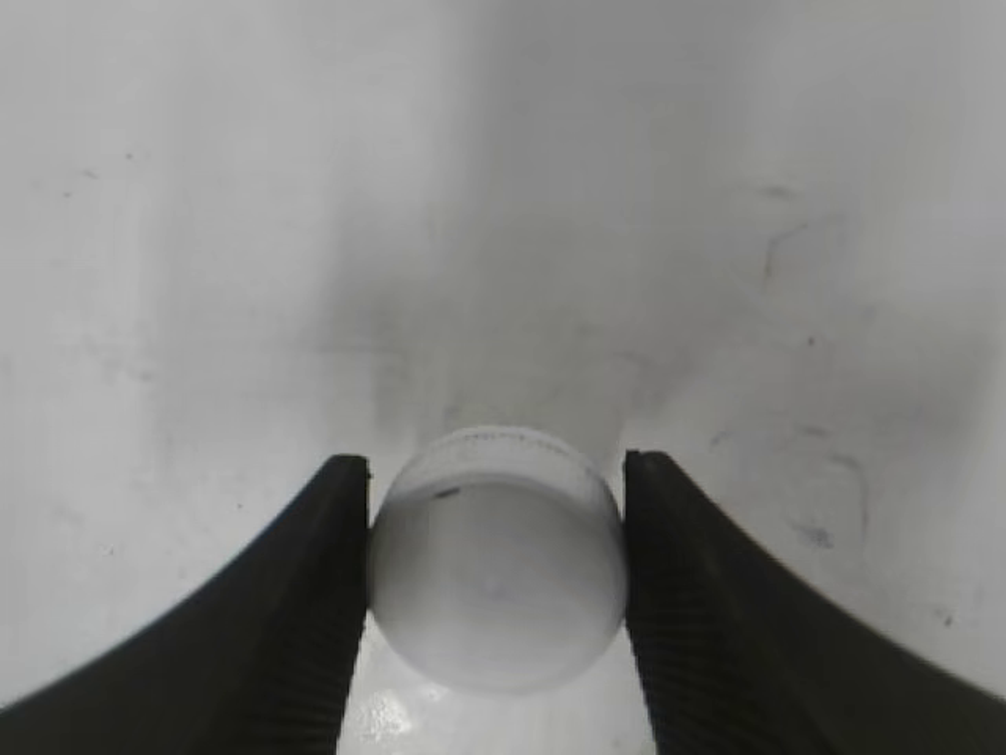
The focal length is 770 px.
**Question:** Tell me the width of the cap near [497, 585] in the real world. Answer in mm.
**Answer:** Approx. 36 millimetres.

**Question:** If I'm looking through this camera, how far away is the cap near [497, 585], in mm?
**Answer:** Approx. 107 millimetres.

